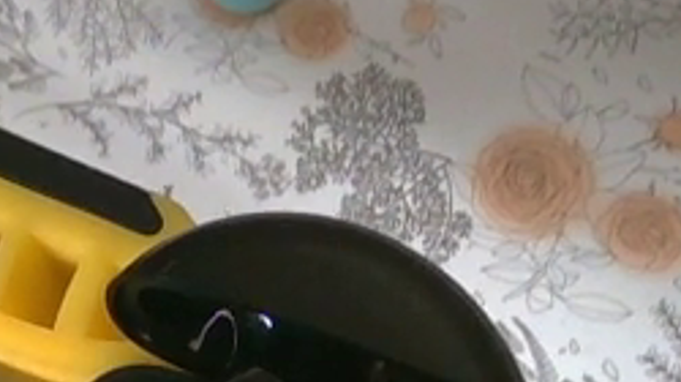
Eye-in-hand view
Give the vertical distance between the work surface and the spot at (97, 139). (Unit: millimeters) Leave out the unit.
0

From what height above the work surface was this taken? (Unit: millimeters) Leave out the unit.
385

